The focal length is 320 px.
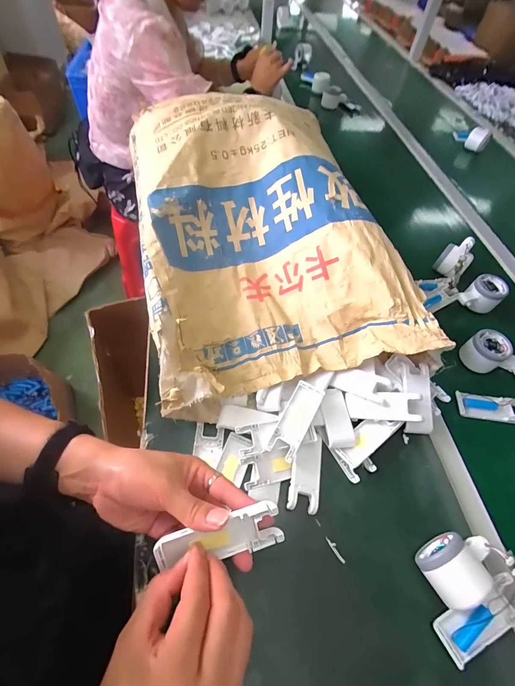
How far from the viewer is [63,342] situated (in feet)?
5.33

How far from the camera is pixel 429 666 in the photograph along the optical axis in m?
0.34

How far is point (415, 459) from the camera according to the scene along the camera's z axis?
45.1 cm

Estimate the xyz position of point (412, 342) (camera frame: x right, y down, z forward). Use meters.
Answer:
(0.209, -0.001, 0.431)

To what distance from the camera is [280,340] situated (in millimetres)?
497

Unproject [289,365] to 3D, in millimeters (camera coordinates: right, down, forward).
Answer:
(48, 34, 473)

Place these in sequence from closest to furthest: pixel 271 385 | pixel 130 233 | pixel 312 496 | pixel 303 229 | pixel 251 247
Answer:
pixel 312 496
pixel 271 385
pixel 303 229
pixel 251 247
pixel 130 233

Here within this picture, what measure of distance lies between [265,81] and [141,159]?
517mm

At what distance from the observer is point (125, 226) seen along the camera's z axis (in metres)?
1.26

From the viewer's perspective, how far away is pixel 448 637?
0.34 meters

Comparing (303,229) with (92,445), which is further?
(303,229)

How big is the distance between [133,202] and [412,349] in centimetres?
107.1

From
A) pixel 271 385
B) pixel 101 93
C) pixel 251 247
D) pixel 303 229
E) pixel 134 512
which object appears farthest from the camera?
pixel 101 93

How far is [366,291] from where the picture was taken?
18.21 inches

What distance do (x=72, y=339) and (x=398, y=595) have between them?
1.70 metres

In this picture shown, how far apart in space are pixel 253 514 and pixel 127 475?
11.3cm

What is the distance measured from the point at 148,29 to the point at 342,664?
45.27 inches

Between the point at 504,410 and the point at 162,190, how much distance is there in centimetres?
66.2

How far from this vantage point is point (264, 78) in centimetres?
91.4

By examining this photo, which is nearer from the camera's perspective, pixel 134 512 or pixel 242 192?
pixel 134 512

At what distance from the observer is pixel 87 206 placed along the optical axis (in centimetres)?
186.8

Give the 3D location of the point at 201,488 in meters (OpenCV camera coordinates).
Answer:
(-0.052, 0.136, 0.297)

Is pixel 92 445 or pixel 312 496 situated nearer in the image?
pixel 92 445
